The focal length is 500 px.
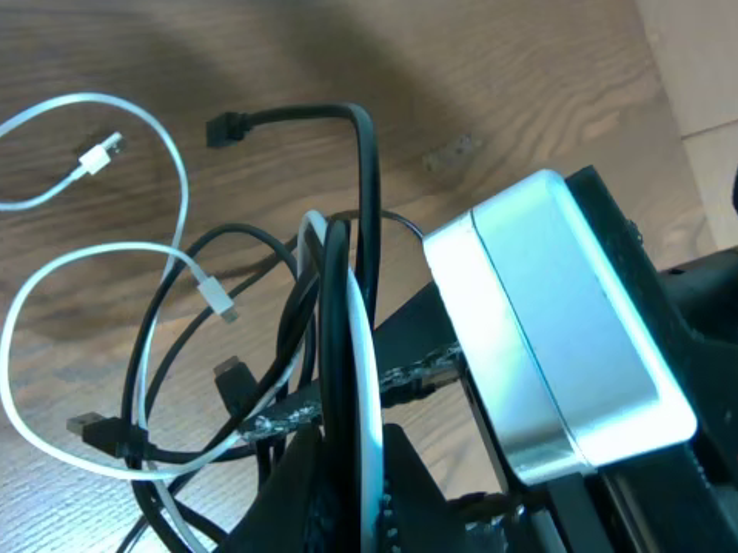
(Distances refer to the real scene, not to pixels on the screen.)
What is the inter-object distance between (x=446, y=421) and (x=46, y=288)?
296mm

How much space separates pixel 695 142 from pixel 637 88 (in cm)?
14.6

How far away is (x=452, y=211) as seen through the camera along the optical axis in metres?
0.444

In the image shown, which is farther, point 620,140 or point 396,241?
point 620,140

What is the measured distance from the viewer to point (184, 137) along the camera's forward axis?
306 millimetres

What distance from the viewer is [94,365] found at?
0.260 meters

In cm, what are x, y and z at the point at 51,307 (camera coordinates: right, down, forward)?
(-16.4, 1.6, 25.2)

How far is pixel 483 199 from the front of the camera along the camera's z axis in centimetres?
47.1

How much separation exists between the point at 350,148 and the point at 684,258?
570 millimetres

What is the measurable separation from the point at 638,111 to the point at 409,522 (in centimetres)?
77.4

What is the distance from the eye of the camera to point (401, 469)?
7.4 centimetres

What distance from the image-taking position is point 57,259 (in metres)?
0.255

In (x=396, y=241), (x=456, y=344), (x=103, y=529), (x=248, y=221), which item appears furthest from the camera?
(x=396, y=241)

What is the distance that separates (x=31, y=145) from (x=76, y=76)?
0.160 ft

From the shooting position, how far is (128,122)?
0.288m

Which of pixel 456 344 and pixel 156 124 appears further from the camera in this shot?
pixel 156 124

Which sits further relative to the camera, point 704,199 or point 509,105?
point 704,199

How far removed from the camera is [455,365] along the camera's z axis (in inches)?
5.96

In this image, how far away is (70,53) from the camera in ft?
0.896

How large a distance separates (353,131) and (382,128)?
30mm

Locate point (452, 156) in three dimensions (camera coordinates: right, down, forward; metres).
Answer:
(0.074, -0.108, 0.453)

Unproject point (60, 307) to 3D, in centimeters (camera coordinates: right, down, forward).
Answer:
(-16.1, 1.6, 25.4)

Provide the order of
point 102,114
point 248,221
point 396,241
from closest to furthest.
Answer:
point 102,114 → point 248,221 → point 396,241
